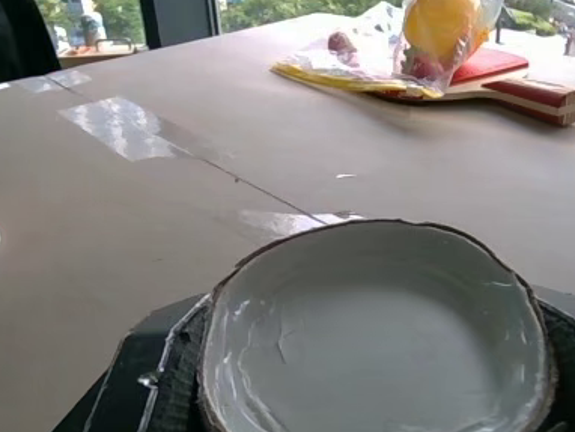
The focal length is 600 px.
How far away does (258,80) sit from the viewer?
60.8cm

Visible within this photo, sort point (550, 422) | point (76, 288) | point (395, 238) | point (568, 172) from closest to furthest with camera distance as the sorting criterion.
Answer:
point (550, 422) → point (395, 238) → point (76, 288) → point (568, 172)

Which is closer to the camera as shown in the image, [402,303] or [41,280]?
[402,303]

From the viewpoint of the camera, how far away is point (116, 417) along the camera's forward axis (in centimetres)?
6.6

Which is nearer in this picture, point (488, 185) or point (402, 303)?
point (402, 303)

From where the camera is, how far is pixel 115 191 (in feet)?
1.260

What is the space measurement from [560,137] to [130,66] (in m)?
0.462

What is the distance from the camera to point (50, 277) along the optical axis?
11.74 inches

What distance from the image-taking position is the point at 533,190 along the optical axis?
1.159 ft

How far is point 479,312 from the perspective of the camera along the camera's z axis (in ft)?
0.275

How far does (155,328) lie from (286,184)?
305 millimetres

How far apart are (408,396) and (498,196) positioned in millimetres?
295

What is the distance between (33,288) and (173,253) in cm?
7.0

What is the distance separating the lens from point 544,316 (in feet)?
0.260

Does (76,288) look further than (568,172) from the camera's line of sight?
No

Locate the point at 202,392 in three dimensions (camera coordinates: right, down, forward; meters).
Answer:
(-0.011, 0.023, 0.077)

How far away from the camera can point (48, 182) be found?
1.324 feet

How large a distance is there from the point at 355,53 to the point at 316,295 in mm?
535

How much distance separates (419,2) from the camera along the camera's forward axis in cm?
54.6

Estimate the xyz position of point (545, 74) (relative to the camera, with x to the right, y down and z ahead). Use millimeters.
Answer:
(253, -139, 581)

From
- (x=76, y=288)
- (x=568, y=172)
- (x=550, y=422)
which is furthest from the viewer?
(x=568, y=172)

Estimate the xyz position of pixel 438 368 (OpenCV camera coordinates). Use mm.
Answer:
(21, 21, 80)

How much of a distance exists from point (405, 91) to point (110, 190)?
26.6 centimetres
